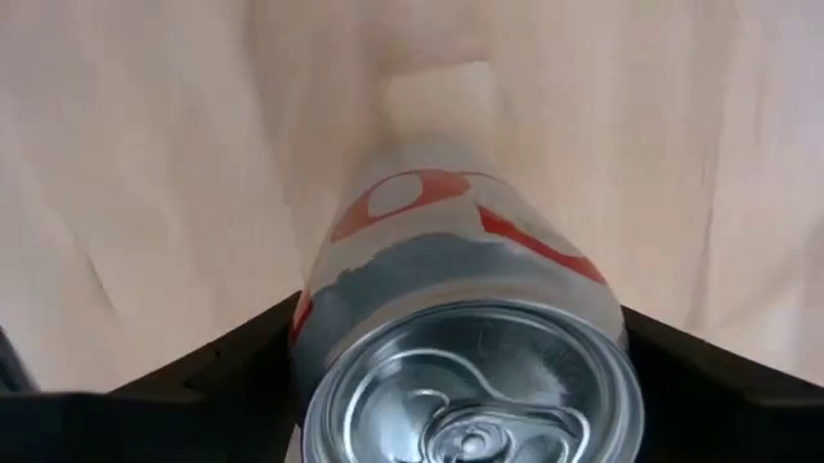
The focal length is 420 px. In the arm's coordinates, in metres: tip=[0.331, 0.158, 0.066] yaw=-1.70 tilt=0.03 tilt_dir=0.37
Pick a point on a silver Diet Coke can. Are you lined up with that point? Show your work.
Silver Diet Coke can: at (461, 364)
Where the gripper would land: (450, 303)
Error right in the picture: about -0.001 m
Error up in the picture: about 0.011 m, ignoring height (the point only appears below the landing spot because of the viewpoint)
Picture right, in the arm's axes = (cos(yaw), sin(yaw)) = (cos(-1.70), sin(-1.70)) = (-0.129, -0.992)
Picture up, in the arm's axes = (-sin(yaw), cos(yaw)) = (0.992, -0.129)
Move = error right * picture right + error up * picture up = -0.001 * (-0.129, -0.992) + 0.011 * (0.992, -0.129) = (0.011, 0.000) m
New position = tip + move = (0.331, 0.158) + (0.011, 0.000) = (0.342, 0.158) m
Length of the move = sqrt(0.011^2 + 0.000^2) = 0.011 m
Lined up (within 0.02 m)? 0.011 < 0.02, so yes
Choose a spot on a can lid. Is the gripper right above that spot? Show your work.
Can lid: at (491, 381)
Where the gripper would land: (450, 303)
Error right in the picture: about 0.003 m
Error up in the picture: about 0.007 m, ignoring height (the point only appears below the landing spot because of the viewpoint)
Picture right, in the arm's axes = (cos(yaw), sin(yaw)) = (cos(-1.70), sin(-1.70)) = (-0.129, -0.992)
Picture up, in the arm's axes = (-sin(yaw), cos(yaw)) = (0.992, -0.129)
Move = error right * picture right + error up * picture up = 0.003 * (-0.129, -0.992) + 0.007 * (0.992, -0.129) = (0.007, -0.004) m
New position = tip + move = (0.331, 0.158) + (0.007, -0.004) = (0.338, 0.154) m
Length of the move = sqrt(0.007^2 + (-0.004)^2) = 0.008 m
Lined up (within 0.02 m)? 0.008 < 0.02, so yes
